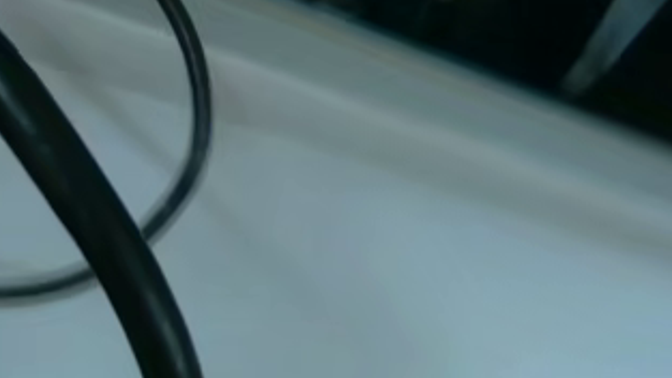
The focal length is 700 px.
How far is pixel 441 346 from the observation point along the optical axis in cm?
35.9

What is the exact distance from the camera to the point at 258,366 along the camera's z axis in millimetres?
333

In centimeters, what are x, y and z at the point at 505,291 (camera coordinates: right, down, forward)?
(7.7, 4.8, 34.2)

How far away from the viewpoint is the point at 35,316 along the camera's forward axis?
0.28m

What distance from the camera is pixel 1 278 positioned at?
25.8cm

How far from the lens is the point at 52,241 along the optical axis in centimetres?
25.4

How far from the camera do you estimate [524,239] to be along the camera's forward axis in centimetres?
32.4

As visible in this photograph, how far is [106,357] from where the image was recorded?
303 mm

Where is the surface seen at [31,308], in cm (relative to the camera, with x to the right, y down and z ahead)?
(-12.6, 5.0, 27.2)

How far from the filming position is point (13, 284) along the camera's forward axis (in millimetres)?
263

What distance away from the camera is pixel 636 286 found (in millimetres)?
365
